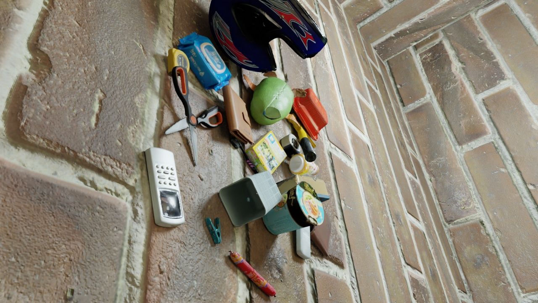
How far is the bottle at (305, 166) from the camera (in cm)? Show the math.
Edges: (288, 166), (318, 166)
Real size: about 8.9 cm
Size in the image = 318 - 288 = 30 px
Focal length: about 390 px
Distance from the camera = focal length * real size / size in the image = 390 * 8.9 / 30 = 115.7 cm
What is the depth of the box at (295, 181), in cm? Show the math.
Edges: (276, 183), (328, 193)
Real size: about 14.2 cm
Size in the image = sqrt((328 - 276)^2 + (193 - 183)^2) = 53 px
Distance from the camera = focal length * real size / size in the image = 390 * 14.2 / 53 = 104.5 cm
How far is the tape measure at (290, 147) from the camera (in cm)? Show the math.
Edges: (285, 135), (295, 154)
Real size: about 6.5 cm
Size in the image = sqrt((295 - 285)^2 + (154 - 135)^2) = 21 px
Distance from the camera = focal length * real size / size in the image = 390 * 6.5 / 21 = 120.7 cm
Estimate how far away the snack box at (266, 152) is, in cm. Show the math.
Edges: (257, 141), (276, 169)
Real size: about 9.1 cm
Size in the image = sqrt((276 - 257)^2 + (169 - 141)^2) = 34 px
Distance from the camera = focal length * real size / size in the image = 390 * 9.1 / 34 = 104.4 cm
